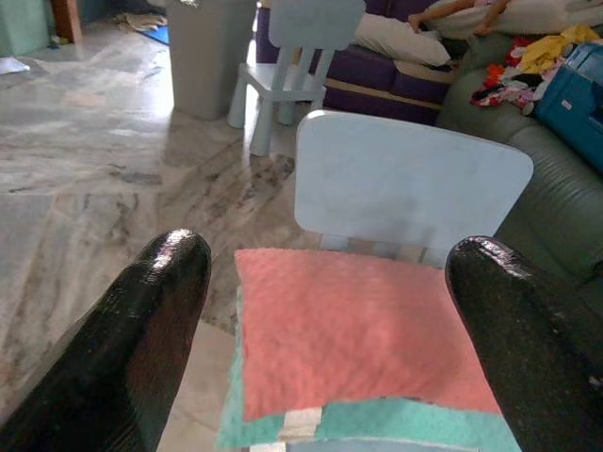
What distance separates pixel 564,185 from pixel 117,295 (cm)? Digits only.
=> 136.5
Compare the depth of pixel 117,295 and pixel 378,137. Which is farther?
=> pixel 378,137
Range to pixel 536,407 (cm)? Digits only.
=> 6.9
